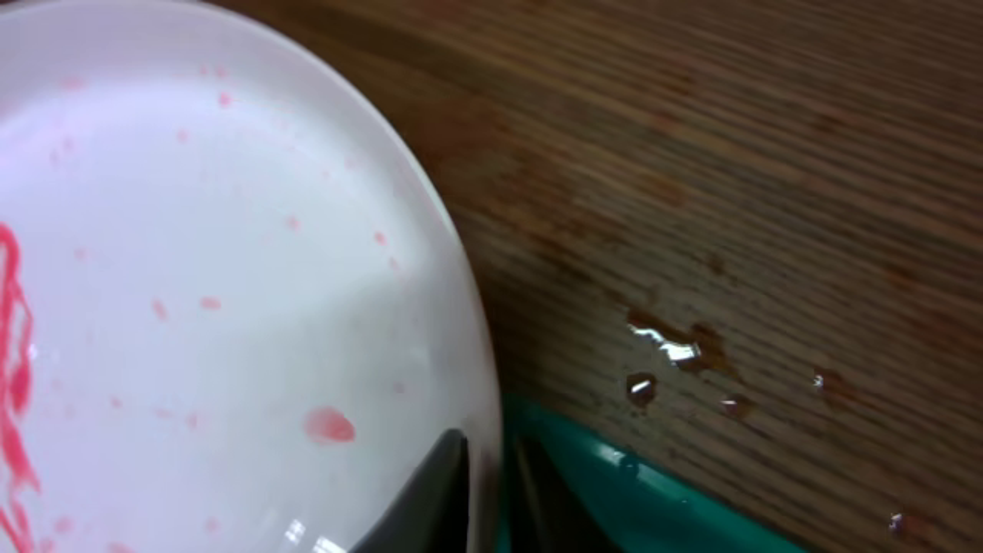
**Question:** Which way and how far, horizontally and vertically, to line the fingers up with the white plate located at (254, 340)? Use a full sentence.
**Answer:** To face the white plate head-on, the hand should translate 5.9 cm to the left and 0.4 cm up.

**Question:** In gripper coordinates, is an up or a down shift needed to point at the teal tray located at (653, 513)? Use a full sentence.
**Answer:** In gripper coordinates, the vertical direction toward the teal tray located at (653, 513) is down.

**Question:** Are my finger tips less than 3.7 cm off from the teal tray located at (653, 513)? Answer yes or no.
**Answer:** No

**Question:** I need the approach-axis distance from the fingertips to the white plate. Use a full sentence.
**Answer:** To be level with the white plate, the gripper must still advance 3.5 cm.

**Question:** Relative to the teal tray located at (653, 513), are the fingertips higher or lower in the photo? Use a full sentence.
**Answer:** The fingertips are higher in the photo.

